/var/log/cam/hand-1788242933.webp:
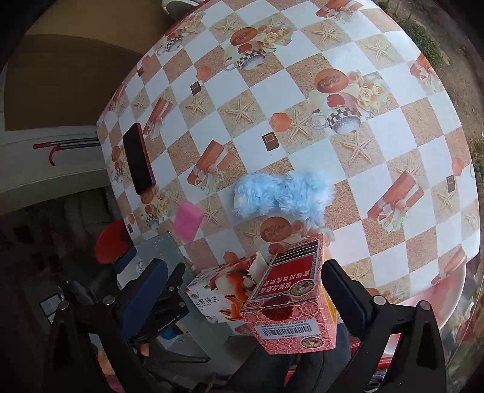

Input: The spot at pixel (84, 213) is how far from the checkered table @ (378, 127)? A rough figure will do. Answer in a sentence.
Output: It's about 1.62 metres.
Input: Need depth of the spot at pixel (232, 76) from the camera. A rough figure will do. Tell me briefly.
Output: About 0.25 metres.
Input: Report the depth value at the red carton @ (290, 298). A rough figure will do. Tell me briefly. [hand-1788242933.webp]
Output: 0.14 metres, roughly.
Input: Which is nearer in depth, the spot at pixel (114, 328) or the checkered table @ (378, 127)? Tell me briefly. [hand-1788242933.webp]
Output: The spot at pixel (114, 328).
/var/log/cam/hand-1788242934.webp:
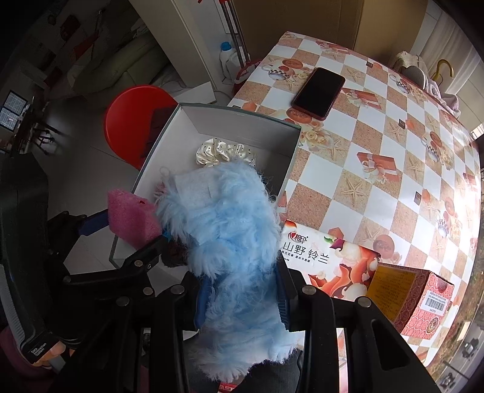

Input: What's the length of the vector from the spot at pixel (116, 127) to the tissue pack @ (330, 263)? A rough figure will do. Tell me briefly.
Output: Roughly 0.75 metres in a straight line.
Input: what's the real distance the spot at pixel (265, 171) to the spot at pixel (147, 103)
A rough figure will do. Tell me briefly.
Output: About 0.58 metres, straight-line.
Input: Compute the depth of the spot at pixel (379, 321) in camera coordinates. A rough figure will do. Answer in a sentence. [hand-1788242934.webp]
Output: The depth is 0.05 metres.
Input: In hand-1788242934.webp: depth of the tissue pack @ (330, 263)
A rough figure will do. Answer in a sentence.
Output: It's roughly 0.22 metres from the lens.
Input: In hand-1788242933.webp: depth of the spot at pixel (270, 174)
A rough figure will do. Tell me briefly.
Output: Roughly 0.27 metres from the viewpoint.
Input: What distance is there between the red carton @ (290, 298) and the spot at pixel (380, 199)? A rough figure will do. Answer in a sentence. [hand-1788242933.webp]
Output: I get 0.19 metres.
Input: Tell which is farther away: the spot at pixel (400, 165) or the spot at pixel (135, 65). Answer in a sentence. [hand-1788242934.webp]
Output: The spot at pixel (135, 65) is further away.
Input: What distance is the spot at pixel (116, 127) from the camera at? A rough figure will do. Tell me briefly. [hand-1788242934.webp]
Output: Depth: 0.52 metres.
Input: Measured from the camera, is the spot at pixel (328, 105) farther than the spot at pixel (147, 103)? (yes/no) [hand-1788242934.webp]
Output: No.
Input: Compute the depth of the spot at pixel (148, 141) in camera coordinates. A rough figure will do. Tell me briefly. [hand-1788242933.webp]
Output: About 0.35 metres from the camera.
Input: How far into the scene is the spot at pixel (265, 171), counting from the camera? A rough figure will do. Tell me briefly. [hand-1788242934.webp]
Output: Maybe 0.32 metres.
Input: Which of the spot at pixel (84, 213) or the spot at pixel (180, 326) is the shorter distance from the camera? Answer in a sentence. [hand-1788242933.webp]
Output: The spot at pixel (180, 326) is the nearer one.
